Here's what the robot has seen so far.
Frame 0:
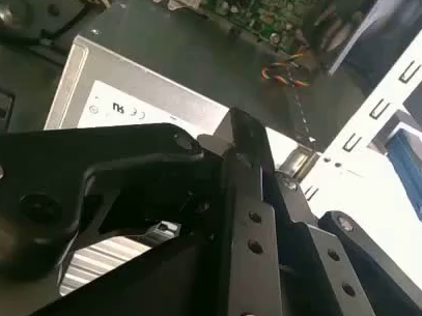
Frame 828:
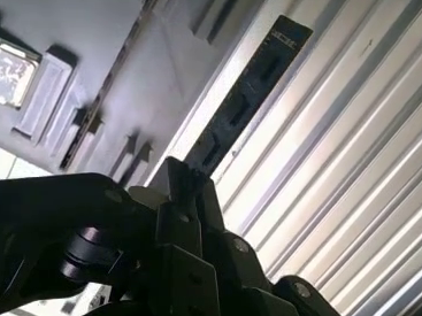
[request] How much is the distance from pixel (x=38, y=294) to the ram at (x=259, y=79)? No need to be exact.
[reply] roughly 3 inches
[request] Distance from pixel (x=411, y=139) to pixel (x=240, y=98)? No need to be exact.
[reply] roughly 8 inches
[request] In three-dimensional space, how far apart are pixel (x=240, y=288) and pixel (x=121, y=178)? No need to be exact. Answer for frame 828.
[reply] roughly 8 inches
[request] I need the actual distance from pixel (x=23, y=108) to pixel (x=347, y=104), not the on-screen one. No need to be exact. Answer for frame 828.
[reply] roughly 8 inches
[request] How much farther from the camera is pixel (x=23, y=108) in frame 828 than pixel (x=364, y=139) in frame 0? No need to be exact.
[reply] 2 inches
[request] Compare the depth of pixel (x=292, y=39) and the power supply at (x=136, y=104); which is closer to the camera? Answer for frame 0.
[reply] the power supply at (x=136, y=104)
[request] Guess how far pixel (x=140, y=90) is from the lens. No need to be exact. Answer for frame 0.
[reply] roughly 8 inches
